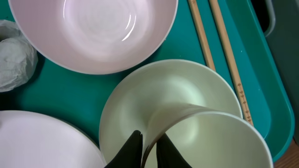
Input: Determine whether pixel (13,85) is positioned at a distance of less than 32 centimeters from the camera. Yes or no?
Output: Yes.
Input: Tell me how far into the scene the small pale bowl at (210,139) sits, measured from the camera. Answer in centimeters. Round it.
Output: 14 centimeters.
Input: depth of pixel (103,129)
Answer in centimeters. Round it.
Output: 14 centimeters, roughly.
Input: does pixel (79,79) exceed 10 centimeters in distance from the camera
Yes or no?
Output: Yes.
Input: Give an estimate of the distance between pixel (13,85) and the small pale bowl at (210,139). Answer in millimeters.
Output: Around 183 millimeters.
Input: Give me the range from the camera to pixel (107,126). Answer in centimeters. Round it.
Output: I'd say 14 centimeters.
